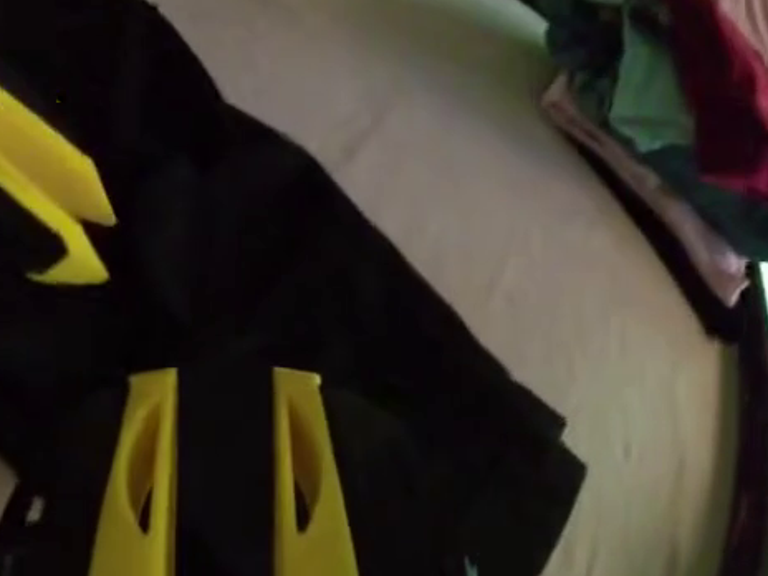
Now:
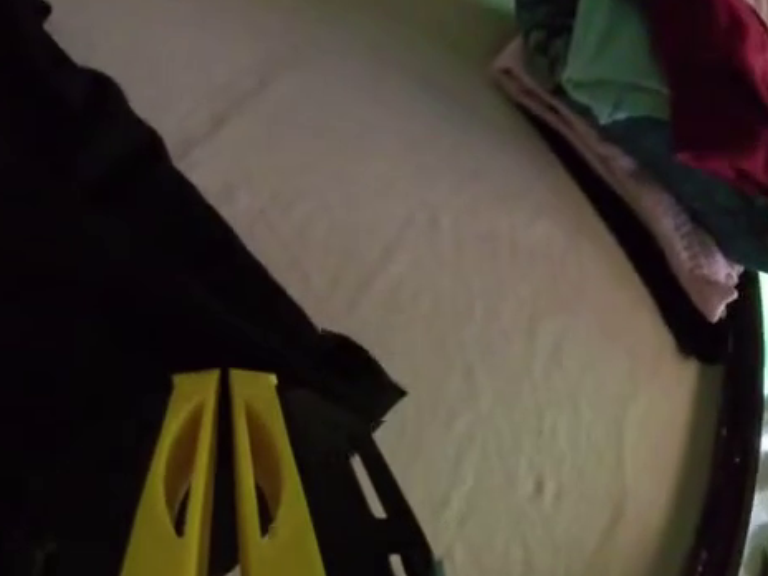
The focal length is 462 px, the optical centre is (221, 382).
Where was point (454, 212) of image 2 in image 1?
[537, 229]
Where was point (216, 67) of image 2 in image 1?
[334, 102]
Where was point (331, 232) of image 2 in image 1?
[459, 249]
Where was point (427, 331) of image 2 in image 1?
[538, 328]
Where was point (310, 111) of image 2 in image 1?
[419, 144]
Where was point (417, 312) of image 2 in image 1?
[529, 312]
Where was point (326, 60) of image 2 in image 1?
[418, 98]
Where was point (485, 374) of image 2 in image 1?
[580, 360]
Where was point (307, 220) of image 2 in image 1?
[439, 239]
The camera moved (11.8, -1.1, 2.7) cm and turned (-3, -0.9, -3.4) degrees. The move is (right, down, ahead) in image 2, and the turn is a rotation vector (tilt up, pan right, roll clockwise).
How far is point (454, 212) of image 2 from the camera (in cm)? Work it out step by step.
Match in image 1: (537, 229)
Lens distortion: too large to triangulate
Depth by eye ≈ 28.8 cm
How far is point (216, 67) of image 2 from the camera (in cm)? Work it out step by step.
Match in image 1: (334, 102)
Lens distortion: too large to triangulate
Depth by eye ≈ 29.7 cm
